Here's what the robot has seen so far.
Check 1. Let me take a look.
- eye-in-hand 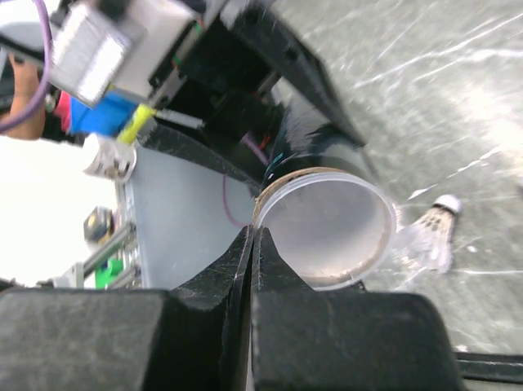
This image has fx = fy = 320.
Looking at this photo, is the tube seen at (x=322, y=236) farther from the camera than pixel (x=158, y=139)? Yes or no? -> No.
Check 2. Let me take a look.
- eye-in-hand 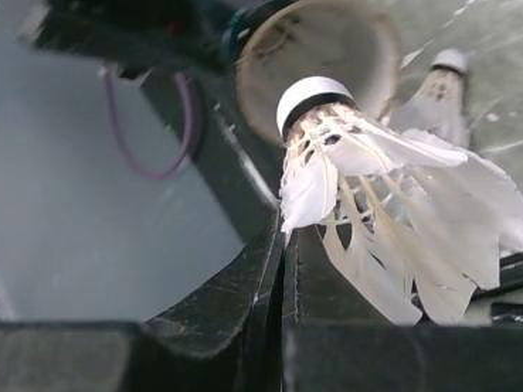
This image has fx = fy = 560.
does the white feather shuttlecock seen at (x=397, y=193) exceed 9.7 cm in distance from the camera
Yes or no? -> Yes.
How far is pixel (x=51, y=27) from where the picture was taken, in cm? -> About 24.3 cm.
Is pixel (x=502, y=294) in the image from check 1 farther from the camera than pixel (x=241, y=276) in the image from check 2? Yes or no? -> Yes.
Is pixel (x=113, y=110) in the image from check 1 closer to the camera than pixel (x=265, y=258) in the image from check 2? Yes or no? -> No.
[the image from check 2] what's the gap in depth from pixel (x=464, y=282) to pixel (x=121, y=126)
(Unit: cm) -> About 50.5 cm.
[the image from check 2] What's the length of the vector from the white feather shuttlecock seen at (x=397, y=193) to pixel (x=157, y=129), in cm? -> About 51.1 cm.
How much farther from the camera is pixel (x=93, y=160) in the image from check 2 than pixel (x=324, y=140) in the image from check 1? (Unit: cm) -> 48.3 cm.
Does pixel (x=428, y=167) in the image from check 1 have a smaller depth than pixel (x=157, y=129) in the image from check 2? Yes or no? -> Yes.
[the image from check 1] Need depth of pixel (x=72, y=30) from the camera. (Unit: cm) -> About 13.6 cm.
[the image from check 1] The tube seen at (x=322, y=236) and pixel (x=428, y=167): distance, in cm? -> About 28.5 cm.
